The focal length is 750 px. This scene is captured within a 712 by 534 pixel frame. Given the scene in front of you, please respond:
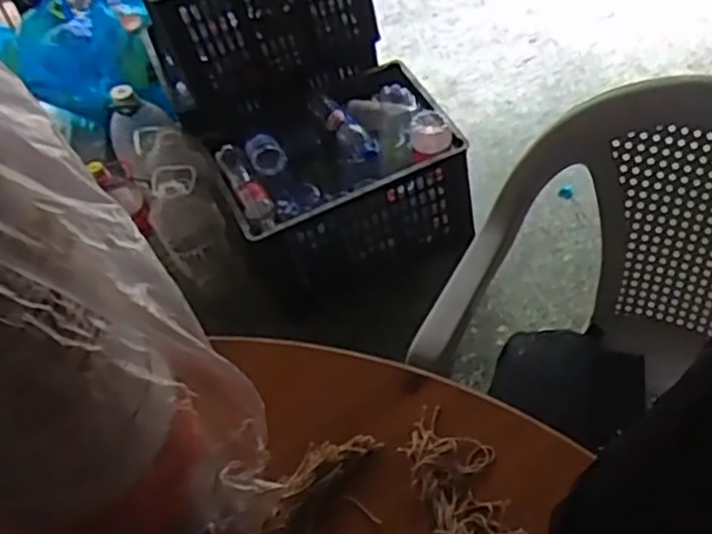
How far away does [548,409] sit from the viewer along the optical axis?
1082 mm

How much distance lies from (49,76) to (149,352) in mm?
1630

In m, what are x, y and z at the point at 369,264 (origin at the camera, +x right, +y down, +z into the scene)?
(0.037, -0.002, 1.734)

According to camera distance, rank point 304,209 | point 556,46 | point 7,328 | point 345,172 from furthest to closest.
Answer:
point 556,46 → point 345,172 → point 304,209 → point 7,328

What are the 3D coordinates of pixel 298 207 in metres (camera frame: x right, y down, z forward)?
(-0.108, -0.115, 1.573)

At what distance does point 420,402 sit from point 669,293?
0.533 metres

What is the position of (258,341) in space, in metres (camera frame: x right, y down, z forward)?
(-0.094, 0.076, 0.768)

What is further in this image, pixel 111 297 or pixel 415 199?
pixel 415 199

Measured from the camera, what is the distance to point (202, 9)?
62.66 inches

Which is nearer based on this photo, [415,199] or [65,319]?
[65,319]

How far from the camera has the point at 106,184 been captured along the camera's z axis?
163.8 cm

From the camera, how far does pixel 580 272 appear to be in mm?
1667

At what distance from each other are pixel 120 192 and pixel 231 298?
32.6cm

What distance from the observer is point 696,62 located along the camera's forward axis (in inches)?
80.62

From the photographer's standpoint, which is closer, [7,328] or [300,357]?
[7,328]

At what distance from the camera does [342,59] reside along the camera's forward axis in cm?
178.8

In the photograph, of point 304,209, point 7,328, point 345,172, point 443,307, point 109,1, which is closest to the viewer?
point 7,328

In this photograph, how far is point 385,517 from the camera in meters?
0.626

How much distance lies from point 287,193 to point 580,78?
3.266 ft

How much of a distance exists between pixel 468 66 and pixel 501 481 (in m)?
1.728

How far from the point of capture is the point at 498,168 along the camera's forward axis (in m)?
1.974

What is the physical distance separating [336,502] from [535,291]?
1111 mm

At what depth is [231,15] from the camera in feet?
5.291
